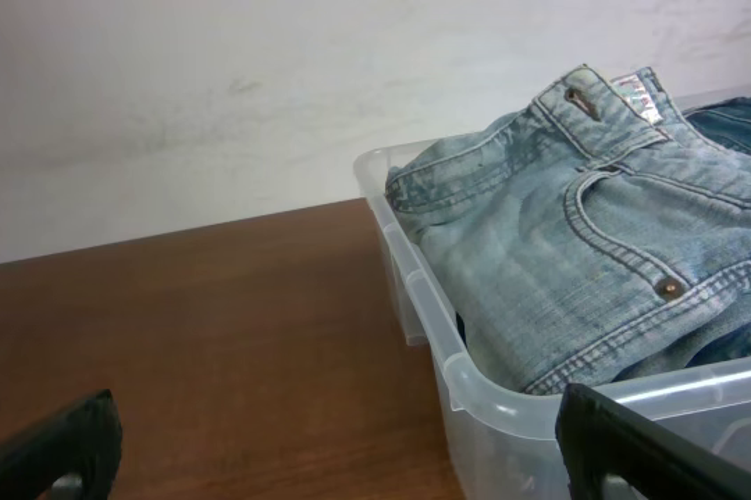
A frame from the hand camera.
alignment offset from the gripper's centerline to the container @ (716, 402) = 11.2 centimetres to the right; 2.7 centimetres down
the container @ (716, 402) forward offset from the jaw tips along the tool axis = 2.9 centimetres
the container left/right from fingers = 11.2 centimetres to the right
